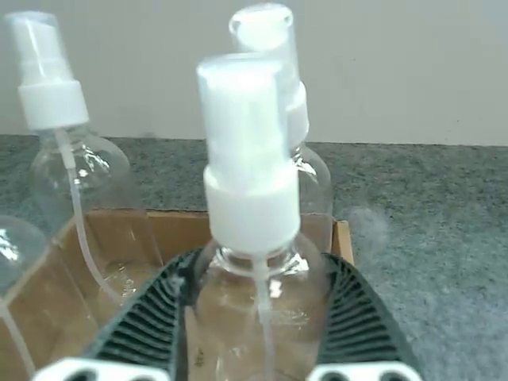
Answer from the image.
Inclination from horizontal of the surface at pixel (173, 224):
79 degrees
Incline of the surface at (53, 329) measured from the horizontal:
83 degrees
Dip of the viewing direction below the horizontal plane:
36 degrees
